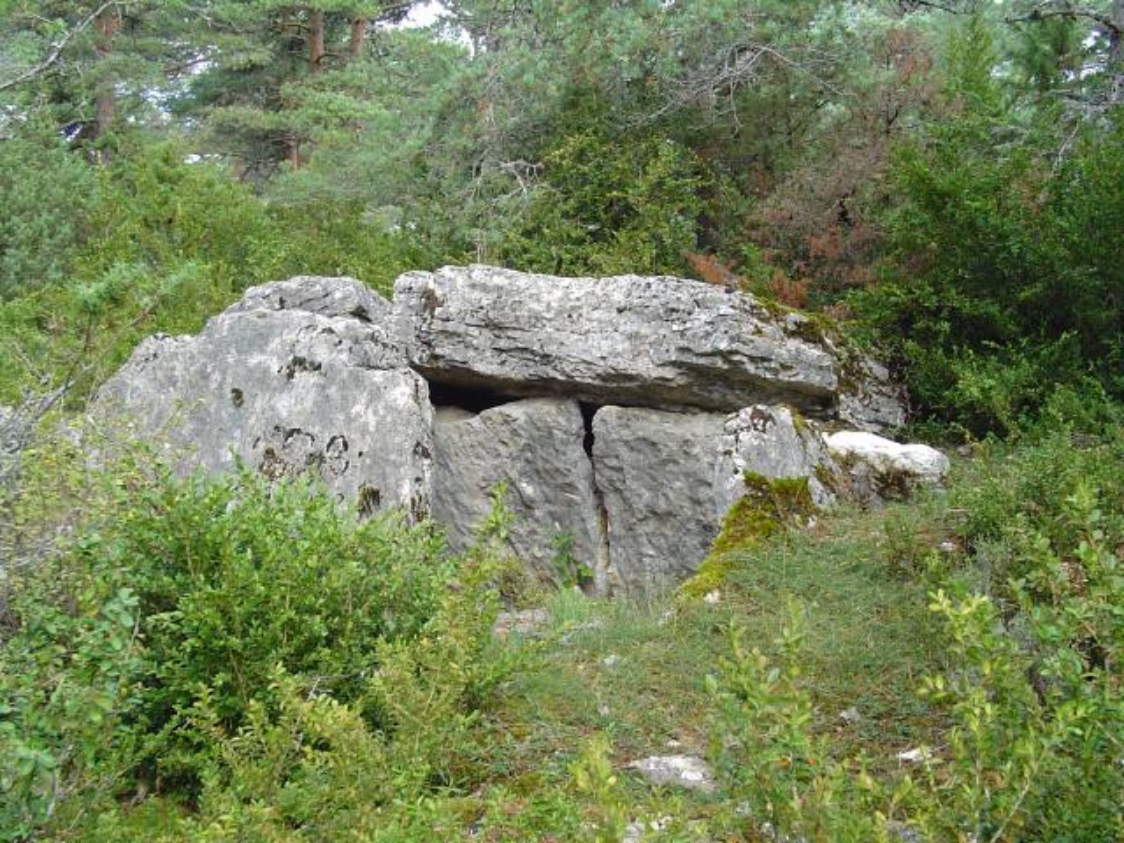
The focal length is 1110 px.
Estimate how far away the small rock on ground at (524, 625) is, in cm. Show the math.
Opposite edges: (493, 626), (548, 620)
Real span ≈ 29.7 cm
Apparent span = √((548 - 493)² + (626 - 620)²) = 55 px
Depth = focal length · real span / apparent span = 1110 · 29.7 / 55 = 599.4 cm
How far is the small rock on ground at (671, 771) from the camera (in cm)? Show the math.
Opposite edges: (628, 765), (712, 777)
Real span ≈ 29.3 cm
Apparent span = √((712 - 628)² + (777 - 765)²) = 85 px
Depth = focal length · real span / apparent span = 1110 · 29.3 / 85 = 382.6 cm
